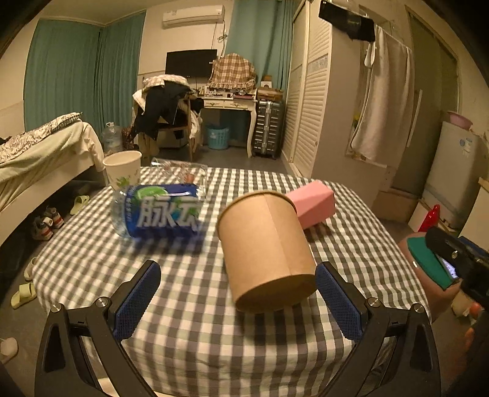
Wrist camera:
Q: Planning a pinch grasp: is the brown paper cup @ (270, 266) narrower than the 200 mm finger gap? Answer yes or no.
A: Yes
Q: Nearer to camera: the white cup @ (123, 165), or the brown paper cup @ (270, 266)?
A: The brown paper cup
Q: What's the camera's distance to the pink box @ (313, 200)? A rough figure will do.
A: 241 mm
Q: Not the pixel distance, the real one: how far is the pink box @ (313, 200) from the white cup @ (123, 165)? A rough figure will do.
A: 286 mm
